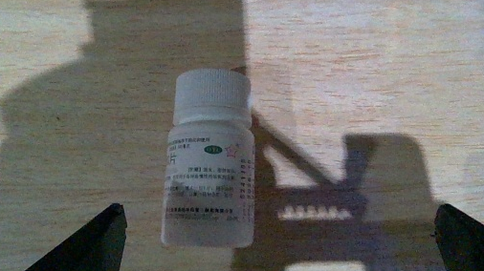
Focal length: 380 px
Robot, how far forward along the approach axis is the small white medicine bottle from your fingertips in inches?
approx. 0.8 in
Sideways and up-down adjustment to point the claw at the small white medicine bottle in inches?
left: 0.8 in and up: 0.1 in
